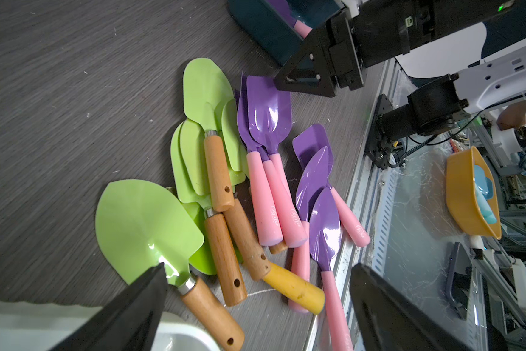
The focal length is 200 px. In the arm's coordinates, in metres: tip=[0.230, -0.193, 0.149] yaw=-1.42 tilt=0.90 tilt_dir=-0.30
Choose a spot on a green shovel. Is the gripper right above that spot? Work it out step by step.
Green shovel: at (149, 221)
Spot straight below the gripper: (195, 256)
Gap right in the image ~ -0.044 m
Gap up in the image ~ 0.029 m
Image right, in the arm's axes = (cos(yaw), sin(yaw)) = (cos(-1.42), sin(-1.42)) = (0.150, -0.989)
Image up, in the arm's axes = (-sin(yaw), cos(yaw)) = (0.989, 0.150)
Move = gap right * image right + gap up * image up = -0.044 * (0.150, -0.989) + 0.029 * (0.989, 0.150) = (0.022, 0.048) m
Target = tip + move = (0.230, -0.193) + (0.022, 0.048) = (0.252, -0.145) m
Distance to move = sqrt(0.022**2 + 0.048**2) = 0.053 m
Lined up (within 0.02 m)? 0.053 >= 0.02, so no
